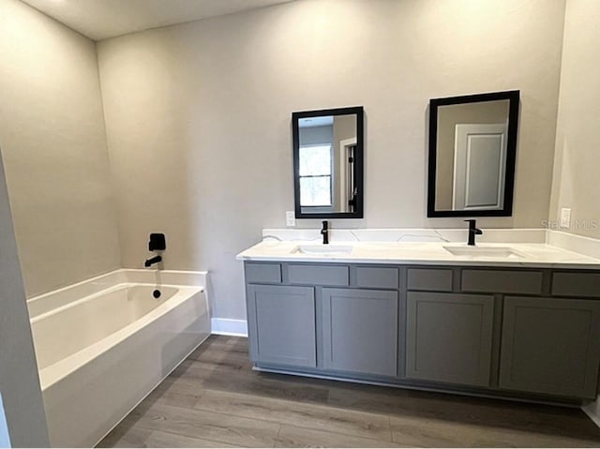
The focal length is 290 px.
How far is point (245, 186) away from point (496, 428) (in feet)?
7.55

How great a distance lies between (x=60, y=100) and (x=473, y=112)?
3122mm

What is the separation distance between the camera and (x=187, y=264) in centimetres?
273

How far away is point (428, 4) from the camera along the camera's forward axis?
2.01 metres

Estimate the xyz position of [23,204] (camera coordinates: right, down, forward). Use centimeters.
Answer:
(-195, -14, 205)

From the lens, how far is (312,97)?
228 centimetres

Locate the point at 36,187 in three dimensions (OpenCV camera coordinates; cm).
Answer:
(-193, -27, 213)

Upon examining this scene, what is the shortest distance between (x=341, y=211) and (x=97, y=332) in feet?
7.55

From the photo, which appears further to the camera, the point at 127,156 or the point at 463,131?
the point at 127,156

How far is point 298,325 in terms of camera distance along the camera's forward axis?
1.98 m

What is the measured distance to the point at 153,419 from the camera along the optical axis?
1724 mm

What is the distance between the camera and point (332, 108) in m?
2.25

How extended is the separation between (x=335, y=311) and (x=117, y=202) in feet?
7.55

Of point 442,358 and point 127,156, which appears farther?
point 127,156

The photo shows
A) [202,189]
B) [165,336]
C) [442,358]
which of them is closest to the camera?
[442,358]

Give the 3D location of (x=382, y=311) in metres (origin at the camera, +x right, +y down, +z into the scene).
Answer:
(0.52, 0.55, 1.83)

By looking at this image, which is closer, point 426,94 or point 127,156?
point 426,94

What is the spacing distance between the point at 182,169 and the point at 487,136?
2428 mm

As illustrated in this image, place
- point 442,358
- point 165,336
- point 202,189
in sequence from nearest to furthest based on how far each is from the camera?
point 442,358 < point 165,336 < point 202,189

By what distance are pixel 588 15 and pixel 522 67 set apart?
351mm

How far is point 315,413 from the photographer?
173 centimetres

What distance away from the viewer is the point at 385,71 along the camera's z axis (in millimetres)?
2127

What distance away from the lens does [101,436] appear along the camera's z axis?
1.61 metres
